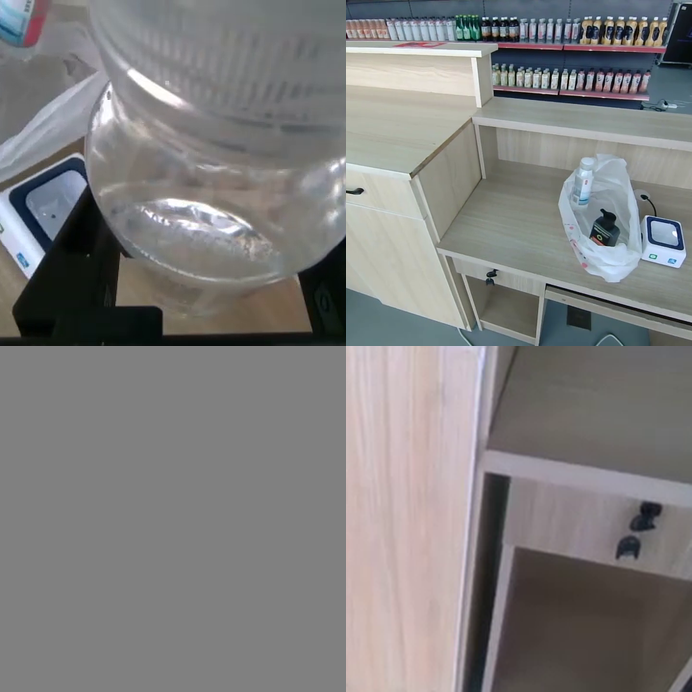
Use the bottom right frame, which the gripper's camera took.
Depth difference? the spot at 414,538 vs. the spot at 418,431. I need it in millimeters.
101 millimeters
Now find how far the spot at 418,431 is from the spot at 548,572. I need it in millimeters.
660 millimeters
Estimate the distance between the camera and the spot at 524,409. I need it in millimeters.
615 millimeters
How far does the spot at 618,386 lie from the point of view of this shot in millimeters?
661 millimeters
